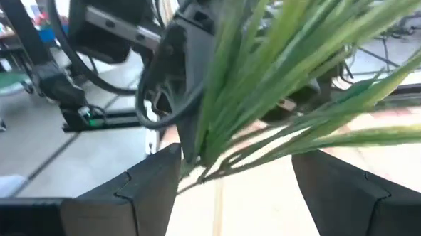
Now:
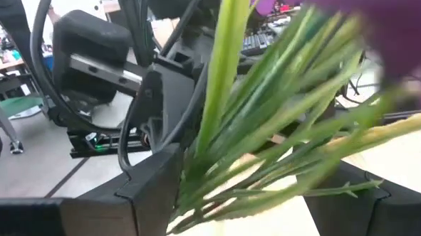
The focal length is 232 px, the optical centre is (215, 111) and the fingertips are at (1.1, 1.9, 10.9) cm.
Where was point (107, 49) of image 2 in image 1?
[126, 1]
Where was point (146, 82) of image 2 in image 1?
[167, 38]
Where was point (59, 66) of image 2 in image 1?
[74, 21]
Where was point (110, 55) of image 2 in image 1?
[129, 8]
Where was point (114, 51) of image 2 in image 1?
[134, 4]
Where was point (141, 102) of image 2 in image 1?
[161, 59]
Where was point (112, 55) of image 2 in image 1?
[131, 9]
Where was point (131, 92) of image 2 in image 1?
[148, 50]
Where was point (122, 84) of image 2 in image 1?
[139, 41]
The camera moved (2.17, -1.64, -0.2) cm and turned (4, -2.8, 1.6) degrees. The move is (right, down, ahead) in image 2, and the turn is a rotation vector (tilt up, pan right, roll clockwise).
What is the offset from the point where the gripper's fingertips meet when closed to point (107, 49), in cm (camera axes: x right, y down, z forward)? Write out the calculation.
Same point in image 1: (126, 1)
Lens distortion: small
With the camera's turn undone = (126, 1) rotated by (-4, 2.8, -1.6) degrees = (138, 24)
Shift in x = 138 - 107 = 31 px
Pixels from centre = 138 - 215 = -77 px
Depth = (focal length * move right - pixels from centre * move ahead) / shift = (232 * 2.17 - (-77) * (-0.2)) / 31 = (503.44 - 15.4) / 31 = 488.04 / 31 = 15.7 cm
Right of the camera = (x - centre x) * depth / focal length = (107 - 215) * 15.7 / 232 = -7.3 cm
Down from the camera = (y - centre y) * depth / focal length = (49 - 111) * 15.7 / 232 = -4.2 cm
From the fingertips = (right, down, depth) - fingertips = (-7.3, -4.2, 15.7) - (1.1, 1.9, 10.9) = (-8.4, -6.1, 4.8) cm
If I closed now, would that point be between the fingertips? no
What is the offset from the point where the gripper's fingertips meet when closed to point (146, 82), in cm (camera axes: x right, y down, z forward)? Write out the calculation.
Same point in image 1: (167, 38)
Lens distortion: small
With the camera's turn undone = (167, 38) rotated by (-4, 2.8, -1.6) degrees = (178, 57)
Shift in x = 178 - 146 = 32 px
Pixels from centre = 178 - 215 = -37 px
Depth = (focal length * move right - pixels from centre * move ahead) / shift = (232 * 2.17 - (-37) * (-0.2)) / 32 = (503.44 - 7.4) / 32 = 496.04 / 32 = 15.5 cm
Right of the camera = (x - centre x) * depth / focal length = (146 - 215) * 15.5 / 232 = -4.6 cm
Down from the camera = (y - centre y) * depth / focal length = (82 - 111) * 15.5 / 232 = -1.9 cm
From the fingertips = (right, down, depth) - fingertips = (-4.6, -1.9, 15.5) - (1.1, 1.9, 10.9) = (-5.7, -3.8, 4.6) cm
If I closed now, would that point be between the fingertips? no
